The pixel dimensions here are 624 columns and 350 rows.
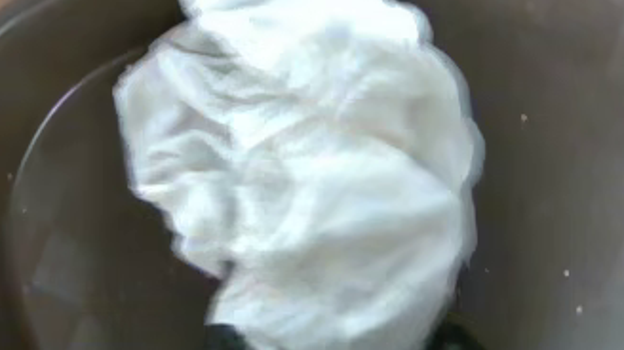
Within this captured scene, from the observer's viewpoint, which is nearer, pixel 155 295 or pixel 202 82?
pixel 202 82

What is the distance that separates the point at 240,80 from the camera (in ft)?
0.322

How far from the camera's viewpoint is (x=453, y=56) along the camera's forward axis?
0.113 m

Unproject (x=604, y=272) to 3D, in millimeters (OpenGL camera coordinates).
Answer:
(52, -17, -109)

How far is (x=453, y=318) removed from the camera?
0.113 m

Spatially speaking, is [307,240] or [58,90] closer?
[307,240]

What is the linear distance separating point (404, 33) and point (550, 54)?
0.109 ft

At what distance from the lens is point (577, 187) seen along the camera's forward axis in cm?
11.0

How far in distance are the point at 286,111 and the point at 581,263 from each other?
60 mm

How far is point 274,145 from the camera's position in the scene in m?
0.094

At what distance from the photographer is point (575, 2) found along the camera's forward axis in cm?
11.0

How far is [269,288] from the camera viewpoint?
0.090 meters

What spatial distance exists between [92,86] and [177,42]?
1.28 inches

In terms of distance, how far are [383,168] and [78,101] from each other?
70mm

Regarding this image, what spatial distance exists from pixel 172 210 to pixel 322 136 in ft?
0.091

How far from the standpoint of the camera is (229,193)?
0.097m

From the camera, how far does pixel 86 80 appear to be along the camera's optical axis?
0.417 ft

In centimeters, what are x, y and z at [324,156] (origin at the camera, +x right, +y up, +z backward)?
(0.2, 0.3, -9.2)

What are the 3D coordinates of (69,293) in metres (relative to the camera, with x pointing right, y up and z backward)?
(-0.049, -0.024, -0.127)

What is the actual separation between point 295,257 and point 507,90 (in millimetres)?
51

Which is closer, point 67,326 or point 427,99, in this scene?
point 427,99
